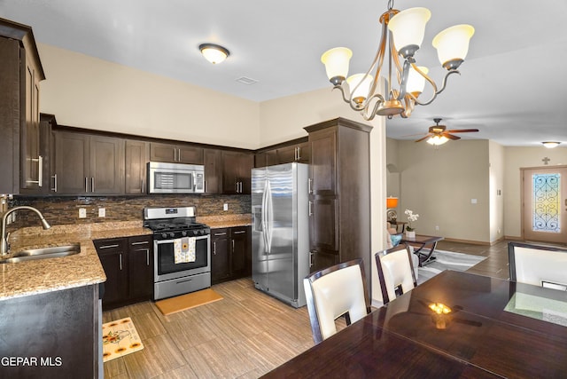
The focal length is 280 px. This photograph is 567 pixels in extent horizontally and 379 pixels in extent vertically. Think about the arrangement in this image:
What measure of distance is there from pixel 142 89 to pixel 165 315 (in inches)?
121

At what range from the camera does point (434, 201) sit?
7.93 meters

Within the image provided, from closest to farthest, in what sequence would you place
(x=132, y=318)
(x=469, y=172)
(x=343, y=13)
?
(x=343, y=13), (x=132, y=318), (x=469, y=172)

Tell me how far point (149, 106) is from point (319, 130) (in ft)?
8.43

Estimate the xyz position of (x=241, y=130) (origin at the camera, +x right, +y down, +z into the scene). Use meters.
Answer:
(-0.77, -1.07, 5.06)

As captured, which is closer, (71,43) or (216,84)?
(71,43)

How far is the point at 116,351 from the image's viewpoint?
243cm

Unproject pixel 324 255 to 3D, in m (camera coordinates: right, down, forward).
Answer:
(0.49, 0.78, 3.31)

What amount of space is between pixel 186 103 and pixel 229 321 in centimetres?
329

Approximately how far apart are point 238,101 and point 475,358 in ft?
15.7

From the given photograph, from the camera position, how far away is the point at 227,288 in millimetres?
4016

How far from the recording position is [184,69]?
12.4 ft

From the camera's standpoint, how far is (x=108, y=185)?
3.52m

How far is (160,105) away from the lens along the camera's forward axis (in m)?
4.17

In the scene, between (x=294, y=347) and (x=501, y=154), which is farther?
(x=501, y=154)

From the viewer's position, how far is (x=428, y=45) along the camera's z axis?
9.45ft

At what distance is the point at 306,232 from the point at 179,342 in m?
1.79

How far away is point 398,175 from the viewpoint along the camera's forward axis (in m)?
8.56

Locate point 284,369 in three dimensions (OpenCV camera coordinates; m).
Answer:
(0.00, 0.64, 0.98)

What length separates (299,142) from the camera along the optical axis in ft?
13.1

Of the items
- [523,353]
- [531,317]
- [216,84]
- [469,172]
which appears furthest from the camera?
[469,172]

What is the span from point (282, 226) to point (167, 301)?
174 centimetres

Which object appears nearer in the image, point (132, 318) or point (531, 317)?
point (531, 317)
